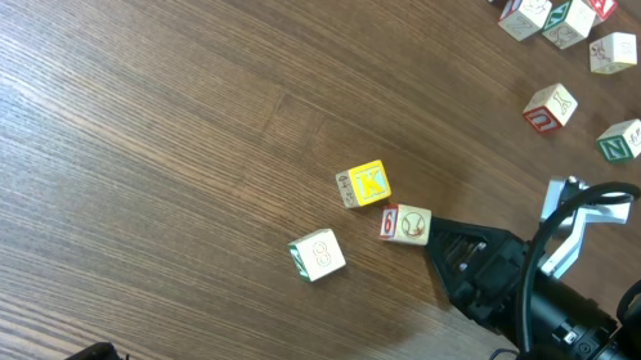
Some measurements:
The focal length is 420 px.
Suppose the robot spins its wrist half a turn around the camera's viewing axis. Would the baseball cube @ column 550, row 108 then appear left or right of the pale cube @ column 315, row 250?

left

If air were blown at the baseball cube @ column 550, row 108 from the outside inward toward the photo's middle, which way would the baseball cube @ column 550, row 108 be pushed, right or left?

left

